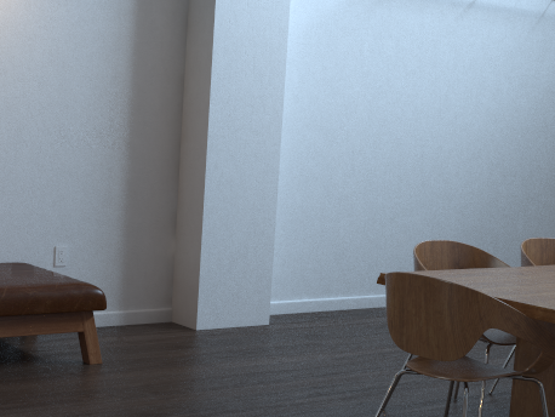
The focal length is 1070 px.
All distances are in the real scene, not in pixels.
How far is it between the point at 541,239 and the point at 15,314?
2.80 meters

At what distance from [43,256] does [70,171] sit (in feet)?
1.82

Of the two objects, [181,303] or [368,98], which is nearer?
[181,303]

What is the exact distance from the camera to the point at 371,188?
820 cm

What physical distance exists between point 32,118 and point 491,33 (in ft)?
13.5

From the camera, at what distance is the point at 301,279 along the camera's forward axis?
785 centimetres

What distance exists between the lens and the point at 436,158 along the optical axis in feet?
28.2

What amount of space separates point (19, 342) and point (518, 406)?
285 centimetres

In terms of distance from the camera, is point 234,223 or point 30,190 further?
point 234,223

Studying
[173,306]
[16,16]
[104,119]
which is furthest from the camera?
[173,306]

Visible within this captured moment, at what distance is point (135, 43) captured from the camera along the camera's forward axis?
6.77 m

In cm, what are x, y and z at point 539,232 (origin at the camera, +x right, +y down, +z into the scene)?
(222, 20, 948)

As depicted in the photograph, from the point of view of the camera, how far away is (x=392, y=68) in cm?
820

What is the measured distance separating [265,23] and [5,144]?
6.23ft

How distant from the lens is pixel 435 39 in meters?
8.45

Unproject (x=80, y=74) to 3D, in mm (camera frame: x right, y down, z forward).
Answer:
(-1210, -827, 6549)

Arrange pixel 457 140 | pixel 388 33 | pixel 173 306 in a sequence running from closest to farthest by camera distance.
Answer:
pixel 173 306, pixel 388 33, pixel 457 140

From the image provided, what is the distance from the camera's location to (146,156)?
22.7 feet

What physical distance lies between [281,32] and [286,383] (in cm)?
253

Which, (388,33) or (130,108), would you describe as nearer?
(130,108)

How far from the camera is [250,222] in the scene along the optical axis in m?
7.12

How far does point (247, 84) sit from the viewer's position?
22.9 feet

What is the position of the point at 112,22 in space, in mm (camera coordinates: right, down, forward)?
(-1029, -1160, 6654)
